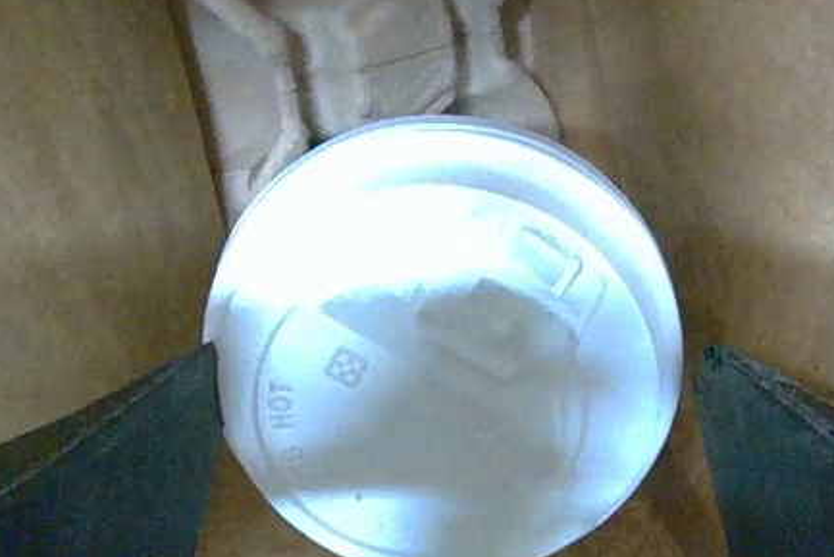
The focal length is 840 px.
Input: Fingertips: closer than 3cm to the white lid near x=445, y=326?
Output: yes
